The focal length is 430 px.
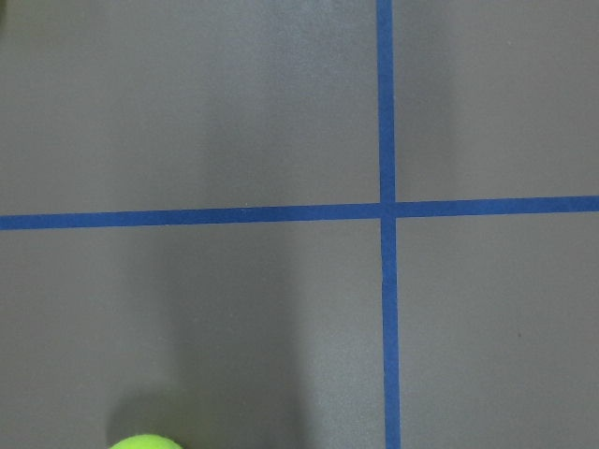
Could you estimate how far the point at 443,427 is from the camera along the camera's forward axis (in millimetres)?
297

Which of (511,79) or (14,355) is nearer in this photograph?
(511,79)

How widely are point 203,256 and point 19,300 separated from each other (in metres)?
0.143

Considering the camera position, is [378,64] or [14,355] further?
[14,355]

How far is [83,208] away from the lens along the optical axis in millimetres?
310

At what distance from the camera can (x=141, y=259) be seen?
308 mm

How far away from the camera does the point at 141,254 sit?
30.8 cm

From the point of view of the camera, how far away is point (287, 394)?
305mm

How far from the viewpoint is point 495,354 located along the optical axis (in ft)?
0.958

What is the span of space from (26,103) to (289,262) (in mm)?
221

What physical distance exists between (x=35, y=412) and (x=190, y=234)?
0.179 metres

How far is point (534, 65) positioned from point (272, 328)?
249mm

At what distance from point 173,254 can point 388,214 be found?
153mm

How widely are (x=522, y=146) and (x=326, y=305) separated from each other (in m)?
0.169

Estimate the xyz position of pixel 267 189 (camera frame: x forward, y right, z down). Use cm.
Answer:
(29.9, -2.2, -2.3)

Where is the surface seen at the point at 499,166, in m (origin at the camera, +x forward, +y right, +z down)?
(0.286, 0.132, -0.037)

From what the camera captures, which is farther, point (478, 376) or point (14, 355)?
point (14, 355)

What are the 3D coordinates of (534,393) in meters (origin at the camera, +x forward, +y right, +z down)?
(0.291, 0.159, 0.115)

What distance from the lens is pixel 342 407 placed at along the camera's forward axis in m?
0.302

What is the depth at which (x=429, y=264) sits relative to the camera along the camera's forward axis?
0.293 meters

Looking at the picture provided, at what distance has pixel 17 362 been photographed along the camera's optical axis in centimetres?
31.9
